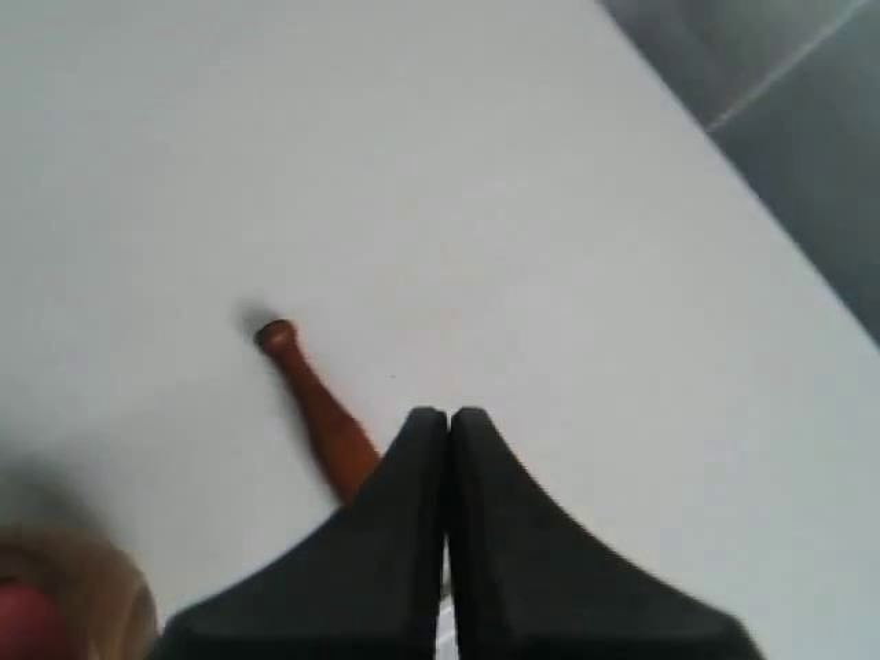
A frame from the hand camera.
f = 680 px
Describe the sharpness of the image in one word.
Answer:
Blurry
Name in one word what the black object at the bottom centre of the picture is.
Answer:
Gripper
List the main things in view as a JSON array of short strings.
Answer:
["white surface", "reddish-brown wooden handle-like object", "black gripper fingers", "tan rounded object with something red in it", "grey tiled floor"]
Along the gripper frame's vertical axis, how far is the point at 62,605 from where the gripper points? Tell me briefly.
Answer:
Target offset 4.5 inches down.
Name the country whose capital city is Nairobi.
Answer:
Kenya
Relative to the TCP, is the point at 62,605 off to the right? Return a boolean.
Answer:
False
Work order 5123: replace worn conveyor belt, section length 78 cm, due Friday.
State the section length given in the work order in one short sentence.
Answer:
The section length is 78 cm.
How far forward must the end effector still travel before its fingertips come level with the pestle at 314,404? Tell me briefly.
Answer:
9.4 inches forward.
